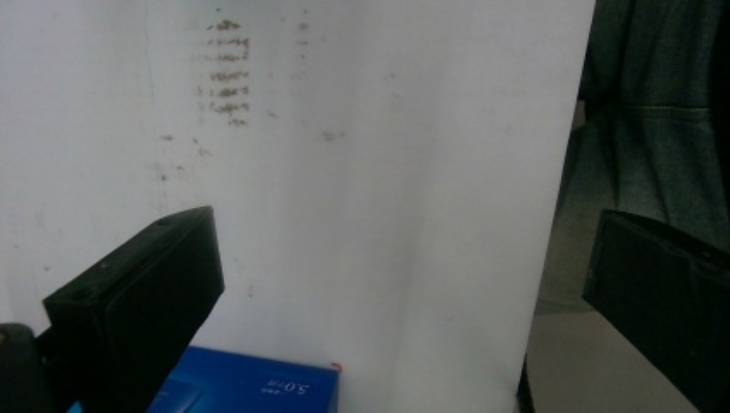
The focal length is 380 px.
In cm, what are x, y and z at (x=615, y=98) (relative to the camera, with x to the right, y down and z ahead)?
(25.4, -11.0, 37.6)

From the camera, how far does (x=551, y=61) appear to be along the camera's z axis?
24.0 centimetres

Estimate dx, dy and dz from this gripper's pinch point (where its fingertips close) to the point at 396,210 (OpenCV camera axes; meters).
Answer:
(0.013, -0.005, 0.161)

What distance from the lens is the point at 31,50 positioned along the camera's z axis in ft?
0.931

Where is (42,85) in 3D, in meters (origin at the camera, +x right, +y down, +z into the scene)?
(-0.252, -0.095, 0.289)

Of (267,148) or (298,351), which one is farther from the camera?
(298,351)

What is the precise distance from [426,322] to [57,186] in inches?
12.68

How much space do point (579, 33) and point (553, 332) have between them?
768mm

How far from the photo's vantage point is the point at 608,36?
0.340m

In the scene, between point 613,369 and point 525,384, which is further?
point 613,369

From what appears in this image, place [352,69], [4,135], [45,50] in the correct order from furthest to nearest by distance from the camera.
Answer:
[4,135], [45,50], [352,69]

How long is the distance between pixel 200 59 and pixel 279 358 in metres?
0.245

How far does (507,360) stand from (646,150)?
24.0 centimetres

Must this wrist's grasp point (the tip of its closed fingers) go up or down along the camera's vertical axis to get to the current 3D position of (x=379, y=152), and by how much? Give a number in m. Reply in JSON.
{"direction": "up", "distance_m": 0.046}

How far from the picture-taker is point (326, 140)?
0.886 ft

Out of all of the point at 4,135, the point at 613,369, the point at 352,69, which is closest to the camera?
the point at 352,69

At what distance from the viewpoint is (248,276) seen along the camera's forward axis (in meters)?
0.302

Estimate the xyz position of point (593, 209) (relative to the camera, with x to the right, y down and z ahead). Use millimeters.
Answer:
(226, 2, 369)

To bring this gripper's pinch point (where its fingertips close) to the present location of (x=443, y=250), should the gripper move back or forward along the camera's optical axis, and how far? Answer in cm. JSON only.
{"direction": "forward", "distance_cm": 16.4}

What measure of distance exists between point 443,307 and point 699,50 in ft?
0.966

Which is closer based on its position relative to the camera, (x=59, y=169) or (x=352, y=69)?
(x=352, y=69)

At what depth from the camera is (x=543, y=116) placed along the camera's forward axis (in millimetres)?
248

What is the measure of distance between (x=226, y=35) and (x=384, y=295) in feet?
0.732

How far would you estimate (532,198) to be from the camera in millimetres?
261

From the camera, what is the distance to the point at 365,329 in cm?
30.0

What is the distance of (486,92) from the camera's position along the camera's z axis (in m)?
0.249

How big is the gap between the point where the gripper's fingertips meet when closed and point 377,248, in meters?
0.171
